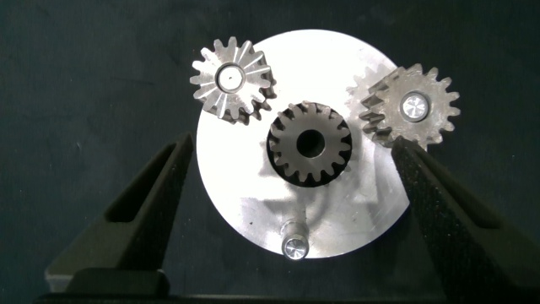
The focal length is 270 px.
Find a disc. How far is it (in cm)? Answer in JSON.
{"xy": [349, 209], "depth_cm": 16.3}
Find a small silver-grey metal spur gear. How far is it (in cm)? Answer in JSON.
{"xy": [233, 80], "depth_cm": 14.0}
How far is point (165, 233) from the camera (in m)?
0.094
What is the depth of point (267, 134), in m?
0.163
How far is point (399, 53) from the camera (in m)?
0.167
